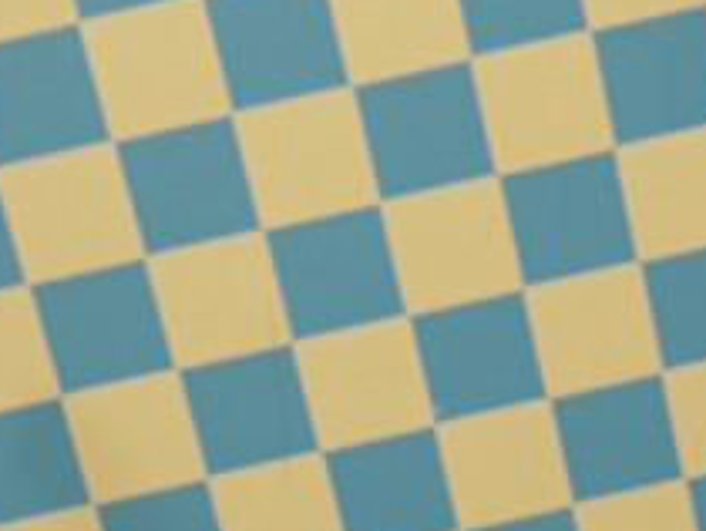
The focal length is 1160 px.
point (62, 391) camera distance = 5.5 in
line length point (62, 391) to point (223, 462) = 0.8 in
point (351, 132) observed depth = 5.1 in
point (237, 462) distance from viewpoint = 5.6 in
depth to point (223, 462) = 5.6 in
